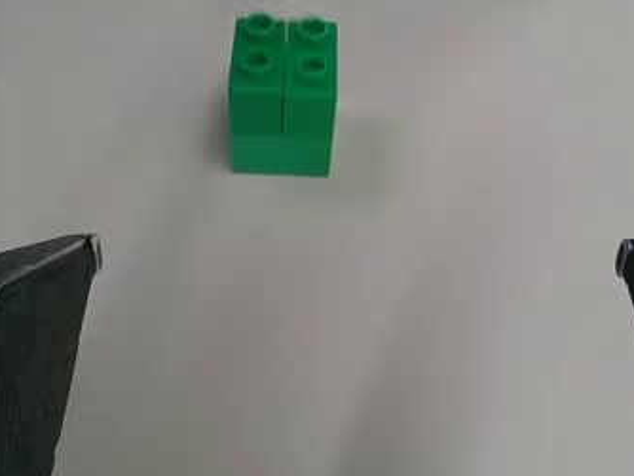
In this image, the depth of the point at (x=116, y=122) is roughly 0.239 m.
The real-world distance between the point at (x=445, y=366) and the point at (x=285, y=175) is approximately 0.076 m.
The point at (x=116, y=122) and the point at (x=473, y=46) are 0.125 m apart.
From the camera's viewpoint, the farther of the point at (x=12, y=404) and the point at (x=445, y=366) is the point at (x=445, y=366).
